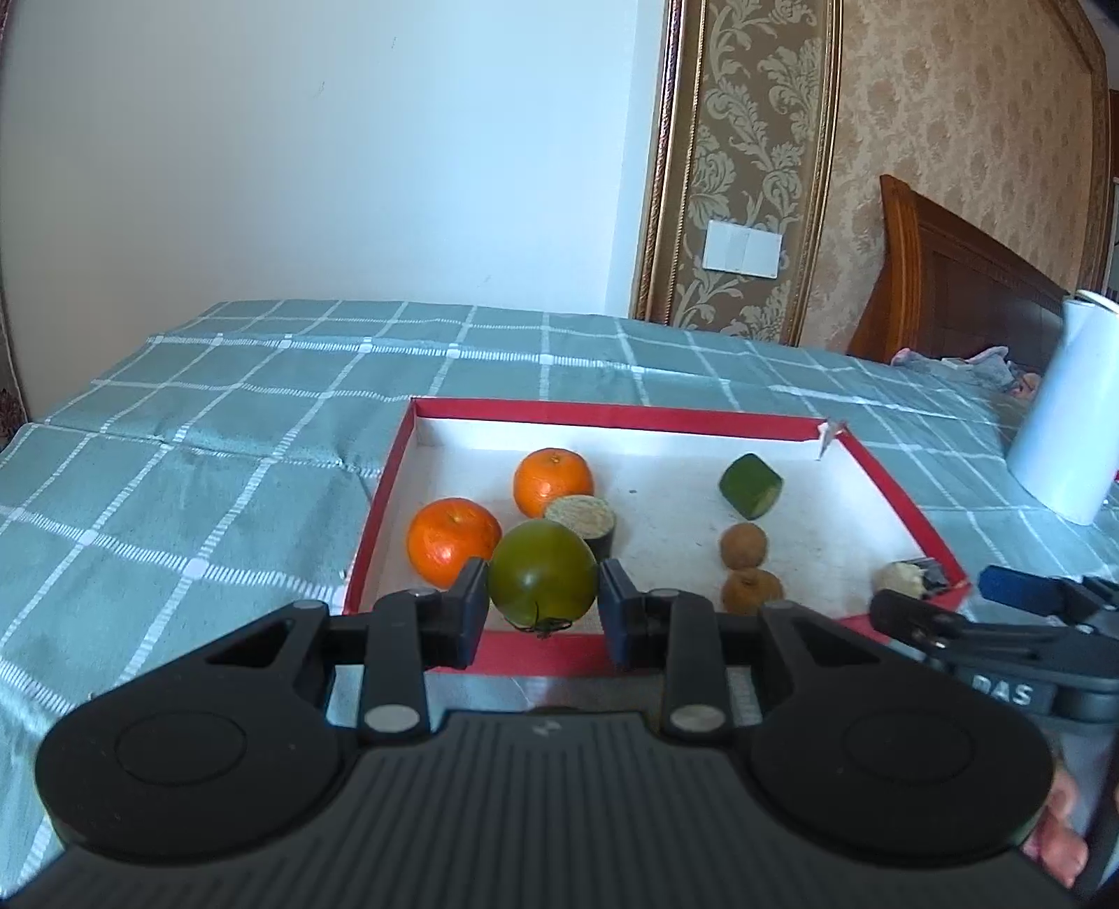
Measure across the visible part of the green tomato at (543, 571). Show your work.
Physical size: about 3.2 cm
Opposite edges: (541, 631), (545, 520)
Size in pixels = sqrt((545 - 541)^2 + (631 - 520)^2) = 111 px
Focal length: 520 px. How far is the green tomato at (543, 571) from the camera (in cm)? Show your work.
Depth = focal length * physical size / size in pixels = 520 * 3.2 / 111 = 15.0 cm
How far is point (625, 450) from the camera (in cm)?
35.6
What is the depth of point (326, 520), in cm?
27.0
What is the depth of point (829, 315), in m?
1.061
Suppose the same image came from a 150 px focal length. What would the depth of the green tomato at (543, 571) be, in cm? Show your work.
Depth = focal length * physical size / size in pixels = 150 * 3.2 / 111 = 4.3 cm
